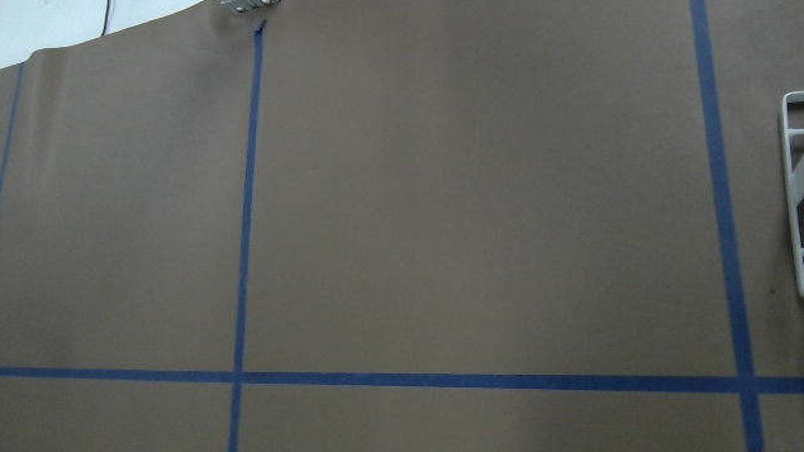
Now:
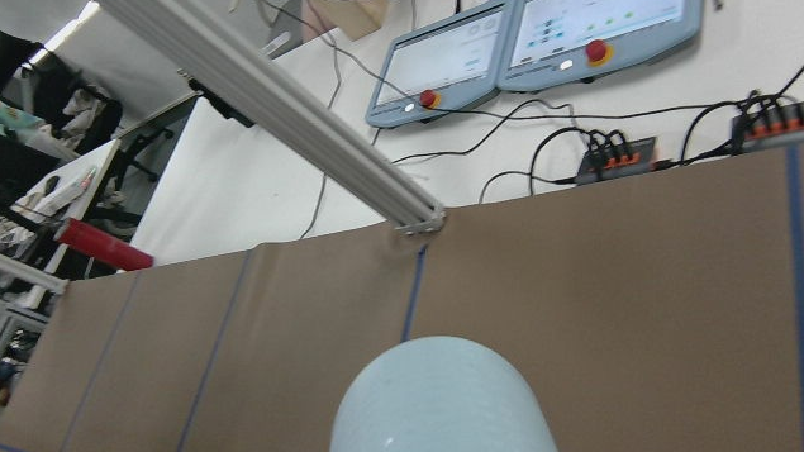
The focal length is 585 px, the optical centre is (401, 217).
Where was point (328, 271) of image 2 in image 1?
[137, 73]
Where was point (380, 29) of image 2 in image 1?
out of view
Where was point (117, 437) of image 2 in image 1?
out of view
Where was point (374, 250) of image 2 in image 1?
[195, 38]
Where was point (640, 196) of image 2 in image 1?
out of view
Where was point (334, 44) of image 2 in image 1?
out of view
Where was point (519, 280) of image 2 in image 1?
[384, 46]
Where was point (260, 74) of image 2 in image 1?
out of view
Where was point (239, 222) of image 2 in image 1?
[1, 43]
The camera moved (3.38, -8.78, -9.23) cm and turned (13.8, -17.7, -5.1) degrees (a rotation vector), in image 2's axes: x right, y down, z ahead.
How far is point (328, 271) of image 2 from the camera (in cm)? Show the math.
Same point in image 1: (137, 73)
Lens distortion: small
Without the rotation = (137, 73) rotated by (-13.8, 17.7, 5.1) degrees = (345, 210)
Disparity in y = 210 - 271 = -61 px
Pixels from centre = 210 - 217 = -7 px
Depth = (focal length * move down - pixels from centre * move ahead) / disparity = (585 * (-8.78) - (-7) * (-9.23)) / (-61) = (-5136.3 - 64.61) / (-61) = -5200.91 / (-61) = 85.3 cm
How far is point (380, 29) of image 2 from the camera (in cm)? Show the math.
Same point in image 1: out of view, so can't triangulate
Estimated depth ≈ 133.0 cm
